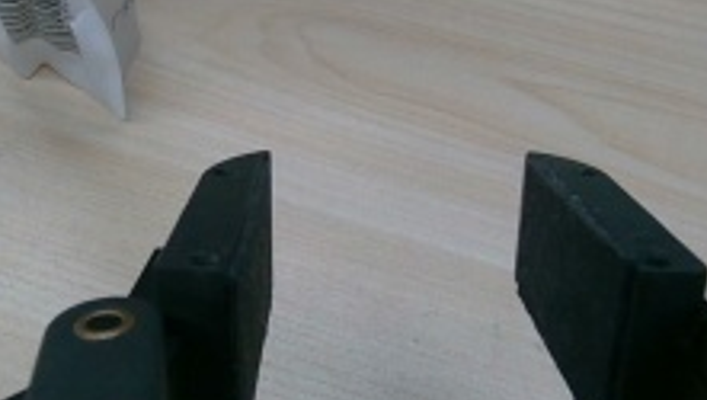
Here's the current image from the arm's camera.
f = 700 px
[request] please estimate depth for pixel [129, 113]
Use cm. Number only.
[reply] 19.9
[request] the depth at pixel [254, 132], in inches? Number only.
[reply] 7.8
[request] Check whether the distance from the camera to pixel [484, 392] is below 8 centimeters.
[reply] no
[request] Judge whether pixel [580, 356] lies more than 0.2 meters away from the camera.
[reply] no
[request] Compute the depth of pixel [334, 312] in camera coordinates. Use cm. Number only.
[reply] 16.5
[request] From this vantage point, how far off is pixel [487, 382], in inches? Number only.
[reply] 6.2
